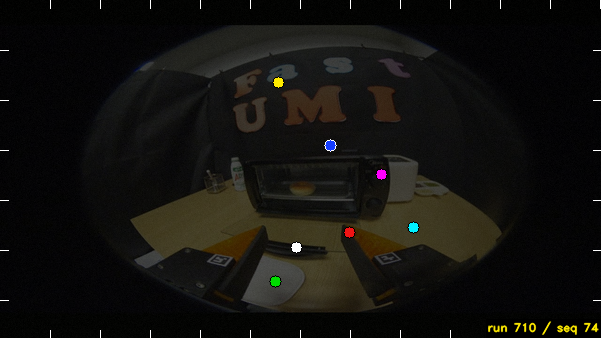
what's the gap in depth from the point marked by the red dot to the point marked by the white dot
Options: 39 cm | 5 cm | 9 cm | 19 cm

9 cm

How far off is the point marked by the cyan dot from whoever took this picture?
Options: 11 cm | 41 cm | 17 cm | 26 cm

26 cm

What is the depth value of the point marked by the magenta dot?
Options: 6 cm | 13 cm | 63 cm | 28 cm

28 cm

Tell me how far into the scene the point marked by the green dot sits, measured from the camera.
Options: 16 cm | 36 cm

16 cm

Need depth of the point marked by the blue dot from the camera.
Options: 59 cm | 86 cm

86 cm

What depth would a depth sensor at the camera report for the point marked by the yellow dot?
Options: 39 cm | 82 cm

82 cm

